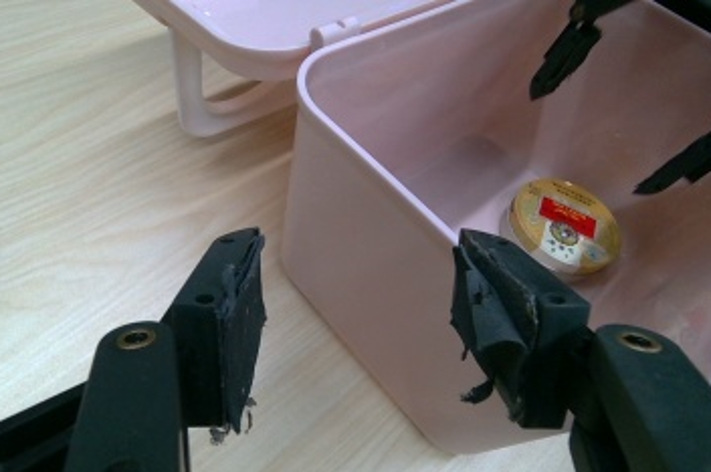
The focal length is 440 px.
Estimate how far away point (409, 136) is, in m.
0.269
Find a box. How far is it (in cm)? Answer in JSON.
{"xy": [425, 136], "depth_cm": 28.6}
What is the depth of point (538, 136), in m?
0.314
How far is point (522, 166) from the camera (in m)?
0.331
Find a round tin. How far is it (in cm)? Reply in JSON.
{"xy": [562, 226], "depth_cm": 27.3}
